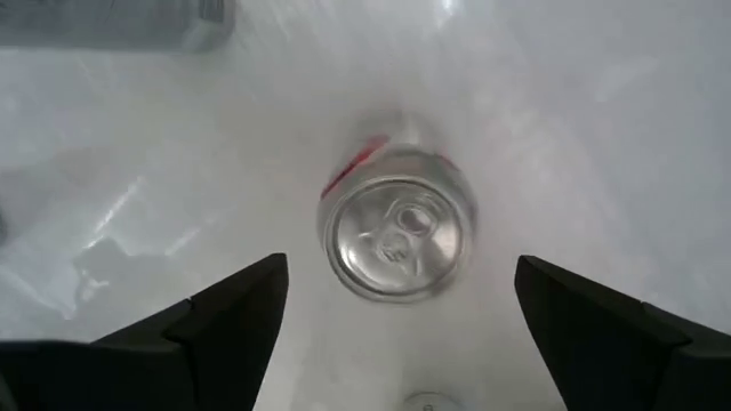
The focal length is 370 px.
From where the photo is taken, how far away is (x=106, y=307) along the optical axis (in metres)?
0.312

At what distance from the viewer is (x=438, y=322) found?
0.304 meters

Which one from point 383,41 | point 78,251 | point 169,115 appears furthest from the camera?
point 78,251

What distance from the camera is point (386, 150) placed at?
0.253m

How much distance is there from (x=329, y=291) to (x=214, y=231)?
0.100 m

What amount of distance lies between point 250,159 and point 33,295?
23.2 centimetres

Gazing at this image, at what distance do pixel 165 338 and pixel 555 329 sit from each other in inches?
3.25

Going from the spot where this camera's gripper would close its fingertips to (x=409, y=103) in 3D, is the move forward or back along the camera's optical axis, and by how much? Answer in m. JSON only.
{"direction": "forward", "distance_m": 0.132}

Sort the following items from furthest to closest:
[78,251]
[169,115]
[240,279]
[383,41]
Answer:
[78,251] → [169,115] → [383,41] → [240,279]

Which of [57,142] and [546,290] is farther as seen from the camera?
[57,142]

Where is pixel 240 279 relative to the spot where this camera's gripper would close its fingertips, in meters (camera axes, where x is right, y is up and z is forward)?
(-0.041, 0.002, -0.024)

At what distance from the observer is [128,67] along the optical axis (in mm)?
239

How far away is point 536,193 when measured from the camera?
260mm

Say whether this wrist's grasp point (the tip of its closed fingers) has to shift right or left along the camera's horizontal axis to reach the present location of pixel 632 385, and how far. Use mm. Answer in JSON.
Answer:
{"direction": "right", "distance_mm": 36}

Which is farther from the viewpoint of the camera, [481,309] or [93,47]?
[481,309]

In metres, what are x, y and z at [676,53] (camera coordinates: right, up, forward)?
(0.184, 0.093, 0.224)

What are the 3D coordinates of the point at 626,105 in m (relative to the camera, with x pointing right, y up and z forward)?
(0.162, 0.064, 0.236)

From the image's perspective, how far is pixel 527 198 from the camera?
0.262 m

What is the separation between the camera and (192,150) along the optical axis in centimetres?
25.8

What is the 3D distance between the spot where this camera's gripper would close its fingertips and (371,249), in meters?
0.167

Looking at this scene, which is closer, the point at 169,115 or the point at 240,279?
the point at 240,279

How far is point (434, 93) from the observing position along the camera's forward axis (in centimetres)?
23.8

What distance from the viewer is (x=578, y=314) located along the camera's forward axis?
0.262ft

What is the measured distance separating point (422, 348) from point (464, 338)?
0.036m

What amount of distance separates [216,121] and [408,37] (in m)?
0.137

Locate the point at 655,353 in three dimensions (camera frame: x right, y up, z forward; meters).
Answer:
(0.047, -0.025, 0.061)

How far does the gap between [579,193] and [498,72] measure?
10.3cm
